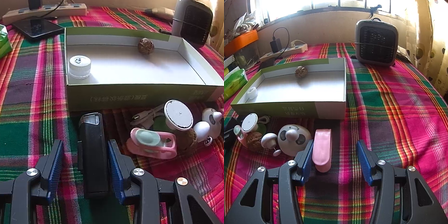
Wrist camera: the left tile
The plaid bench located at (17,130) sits 123 millimeters from the camera.
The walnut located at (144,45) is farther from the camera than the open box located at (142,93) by 83 millimeters.
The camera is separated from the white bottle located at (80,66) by 163 millimeters.
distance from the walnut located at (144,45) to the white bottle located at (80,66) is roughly 129 millimeters
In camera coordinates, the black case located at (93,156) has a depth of 105 millimeters.
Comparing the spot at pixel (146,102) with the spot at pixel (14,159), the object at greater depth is the spot at pixel (146,102).
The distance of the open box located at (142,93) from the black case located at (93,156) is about 79 millimeters.
